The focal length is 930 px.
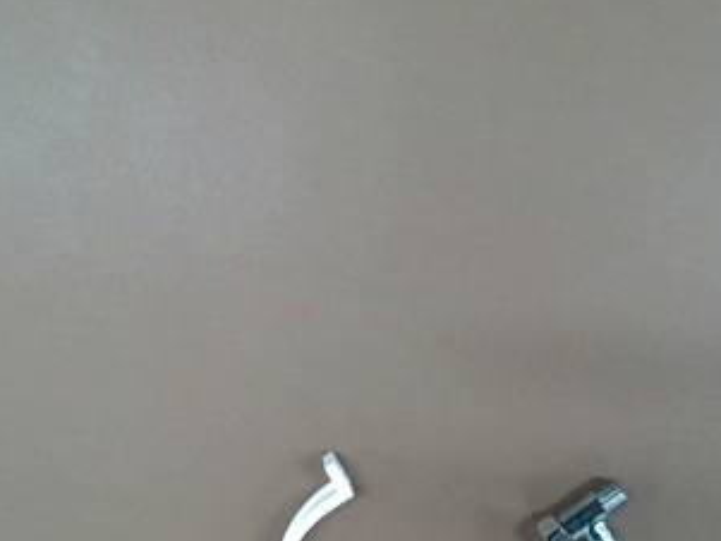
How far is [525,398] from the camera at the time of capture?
0.591 metres

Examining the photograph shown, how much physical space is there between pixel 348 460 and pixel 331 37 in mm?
263

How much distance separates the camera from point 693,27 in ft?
1.903

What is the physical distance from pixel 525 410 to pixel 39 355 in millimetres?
313

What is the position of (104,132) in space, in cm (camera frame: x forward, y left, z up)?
(58.3, 15.7, 8.3)

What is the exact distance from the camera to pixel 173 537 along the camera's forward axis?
0.594m

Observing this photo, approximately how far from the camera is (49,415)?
59.1 centimetres

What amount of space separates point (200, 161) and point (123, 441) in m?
0.185

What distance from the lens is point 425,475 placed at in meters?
0.593

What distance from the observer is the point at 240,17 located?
22.81 inches

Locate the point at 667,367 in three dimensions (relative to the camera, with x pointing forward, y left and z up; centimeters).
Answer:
(59.0, -19.6, -6.2)

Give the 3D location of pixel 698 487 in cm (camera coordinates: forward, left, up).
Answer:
(59.4, -22.1, -14.2)

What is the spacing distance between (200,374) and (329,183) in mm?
146

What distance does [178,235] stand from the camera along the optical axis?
58.6 centimetres

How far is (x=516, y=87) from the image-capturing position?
0.582 meters

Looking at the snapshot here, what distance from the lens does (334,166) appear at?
584 millimetres

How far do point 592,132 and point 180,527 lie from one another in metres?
0.363

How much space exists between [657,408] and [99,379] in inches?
14.12
